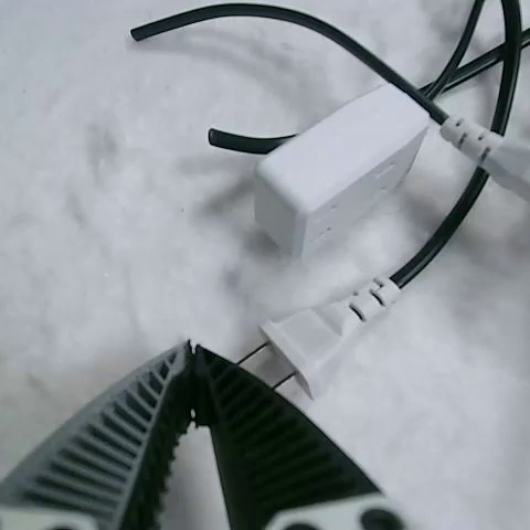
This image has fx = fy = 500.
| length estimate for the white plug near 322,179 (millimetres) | 47 |
